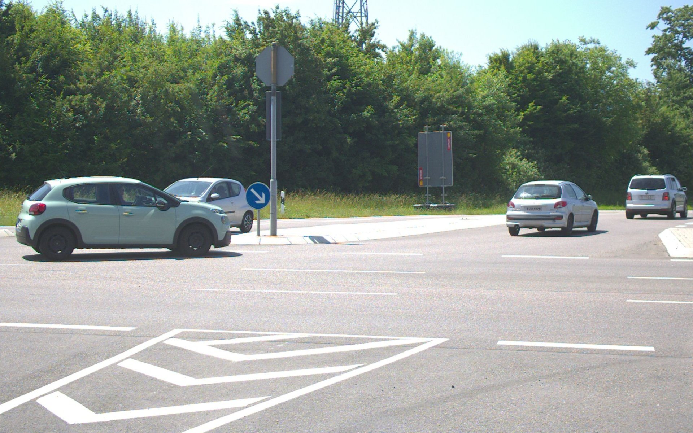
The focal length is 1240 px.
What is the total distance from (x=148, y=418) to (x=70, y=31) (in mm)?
54991

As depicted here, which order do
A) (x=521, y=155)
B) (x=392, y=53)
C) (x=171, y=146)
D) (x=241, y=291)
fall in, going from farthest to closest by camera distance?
(x=521, y=155), (x=392, y=53), (x=171, y=146), (x=241, y=291)

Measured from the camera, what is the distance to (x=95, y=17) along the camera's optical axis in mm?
65544

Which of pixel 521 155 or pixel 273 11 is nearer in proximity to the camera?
pixel 273 11

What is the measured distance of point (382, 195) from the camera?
5835 cm

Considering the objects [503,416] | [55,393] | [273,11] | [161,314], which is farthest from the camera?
[273,11]

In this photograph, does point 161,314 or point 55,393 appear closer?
point 55,393

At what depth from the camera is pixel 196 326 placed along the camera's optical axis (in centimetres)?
1328

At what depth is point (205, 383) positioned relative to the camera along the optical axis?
31.3 ft

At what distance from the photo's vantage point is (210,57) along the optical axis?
6365 cm

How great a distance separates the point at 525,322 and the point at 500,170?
64.1 meters

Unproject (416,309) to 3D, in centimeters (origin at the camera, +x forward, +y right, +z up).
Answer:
(1505, 88, -118)

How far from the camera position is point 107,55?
58404mm

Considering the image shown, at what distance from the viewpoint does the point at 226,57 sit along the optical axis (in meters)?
63.8

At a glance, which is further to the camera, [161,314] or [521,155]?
[521,155]

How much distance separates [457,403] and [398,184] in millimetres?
57656

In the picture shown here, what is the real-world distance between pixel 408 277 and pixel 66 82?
43.3m

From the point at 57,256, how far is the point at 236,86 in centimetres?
3788

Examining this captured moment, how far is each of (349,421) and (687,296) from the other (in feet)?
32.0

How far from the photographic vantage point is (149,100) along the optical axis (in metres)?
59.1

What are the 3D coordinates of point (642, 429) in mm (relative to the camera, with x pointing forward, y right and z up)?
(8015, 1935, -1402)

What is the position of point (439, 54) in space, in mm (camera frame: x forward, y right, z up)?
(77007, 5959, 9754)

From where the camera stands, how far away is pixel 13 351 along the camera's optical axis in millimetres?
11176
